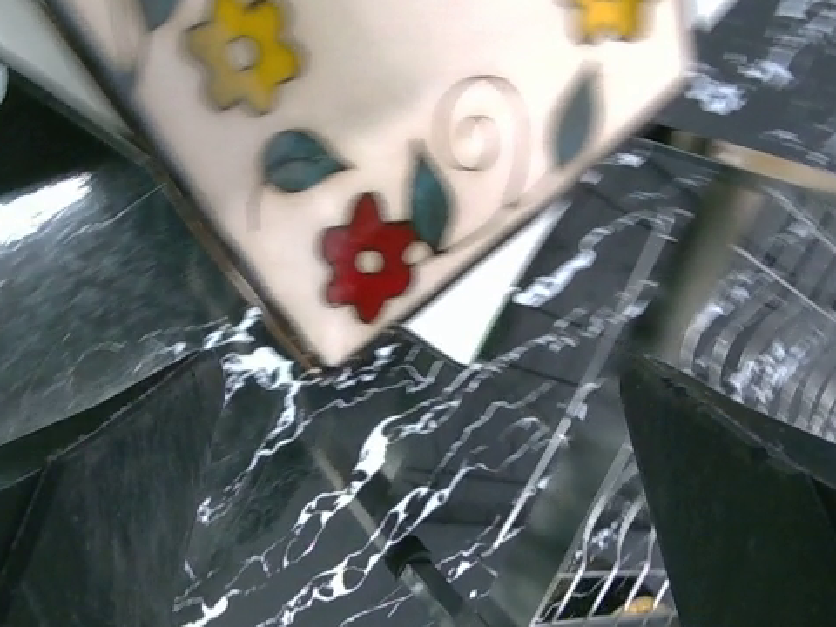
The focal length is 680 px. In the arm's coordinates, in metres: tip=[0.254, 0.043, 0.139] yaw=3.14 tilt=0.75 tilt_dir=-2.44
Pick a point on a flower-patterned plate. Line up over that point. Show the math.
Flower-patterned plate: pixel (373, 54)
Spot straight below the gripper: (274, 252)
Offset right in the picture ≈ 0.040 m
Offset up in the picture ≈ 0.056 m
Picture right, in the arm's axes = (cos(yaw), sin(yaw)) = (cos(3.14), sin(3.14)) = (-1.000, 0.002)
Picture up, in the arm's axes = (-sin(yaw), cos(yaw)) = (-0.002, -1.000)
Move = offset right × picture right + offset up × picture up = 0.040 × (-1.000, 0.002) + 0.056 × (-0.002, -1.000) = (-0.040, -0.056) m
Goal = tip + move = (0.254, 0.043) + (-0.040, -0.056) = (0.214, -0.013) m
Length of the move = √((-0.040)² + (-0.056)²) = 0.069 m
Lined up to begin with (within 0.02 m)? 0.069 ≥ 0.02, so no
